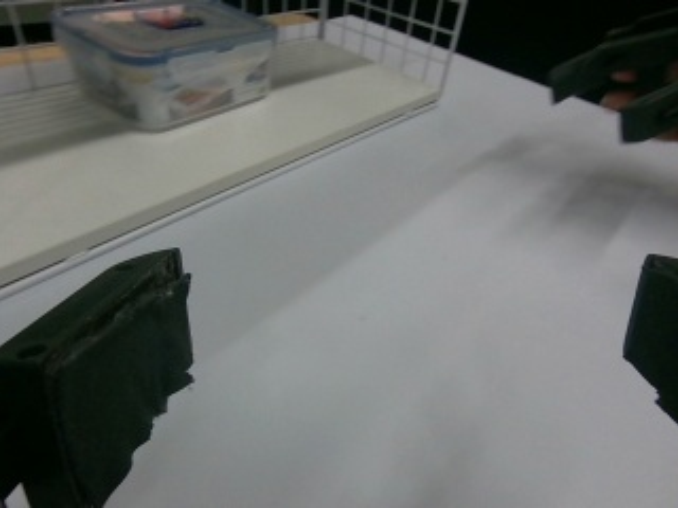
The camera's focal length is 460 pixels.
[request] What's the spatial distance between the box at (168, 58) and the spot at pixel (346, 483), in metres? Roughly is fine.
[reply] Best guess: 0.24 metres.
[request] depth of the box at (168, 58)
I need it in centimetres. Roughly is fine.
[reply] Around 27 centimetres.
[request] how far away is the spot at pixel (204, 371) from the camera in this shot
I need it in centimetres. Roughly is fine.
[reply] About 19 centimetres.
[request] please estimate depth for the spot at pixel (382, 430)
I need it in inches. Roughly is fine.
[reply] It's roughly 7 inches from the lens.
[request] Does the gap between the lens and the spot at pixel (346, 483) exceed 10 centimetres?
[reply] Yes
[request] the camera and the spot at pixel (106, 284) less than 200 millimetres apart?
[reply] Yes
